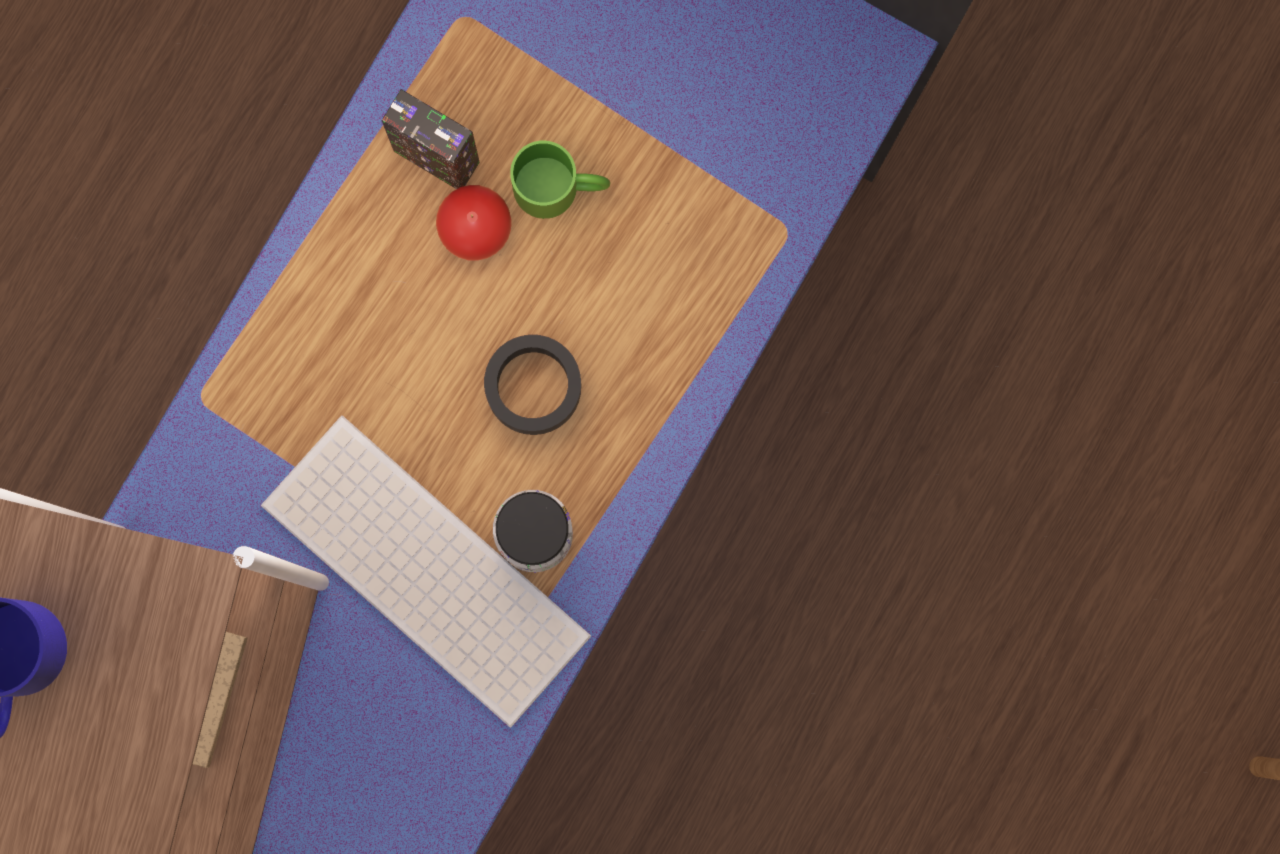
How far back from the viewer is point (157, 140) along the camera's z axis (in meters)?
3.79

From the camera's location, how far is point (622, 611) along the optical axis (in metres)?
3.75

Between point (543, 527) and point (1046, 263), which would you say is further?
point (1046, 263)

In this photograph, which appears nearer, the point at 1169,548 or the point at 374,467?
the point at 374,467

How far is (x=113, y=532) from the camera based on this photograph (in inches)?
90.17

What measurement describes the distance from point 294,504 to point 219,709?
0.39 meters

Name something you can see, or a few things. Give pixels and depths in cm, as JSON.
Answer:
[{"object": "keyboard", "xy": [426, 571], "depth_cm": 290.9}, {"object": "mug", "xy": [549, 179], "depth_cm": 296.0}]

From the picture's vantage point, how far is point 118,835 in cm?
226.8

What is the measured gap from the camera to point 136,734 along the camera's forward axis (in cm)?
227.5

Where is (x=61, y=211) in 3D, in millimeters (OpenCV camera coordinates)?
(-805, -300, 3784)

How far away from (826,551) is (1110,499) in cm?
40.1

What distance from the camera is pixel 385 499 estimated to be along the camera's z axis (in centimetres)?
291.3

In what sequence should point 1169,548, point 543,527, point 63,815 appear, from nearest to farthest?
point 63,815 < point 543,527 < point 1169,548

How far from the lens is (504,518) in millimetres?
2807

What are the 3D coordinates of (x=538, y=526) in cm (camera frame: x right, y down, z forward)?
(-10.5, 10.3, 280.7)

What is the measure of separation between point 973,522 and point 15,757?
179.2cm

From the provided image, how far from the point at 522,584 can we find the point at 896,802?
100.8 cm

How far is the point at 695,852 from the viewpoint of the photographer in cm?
371.7
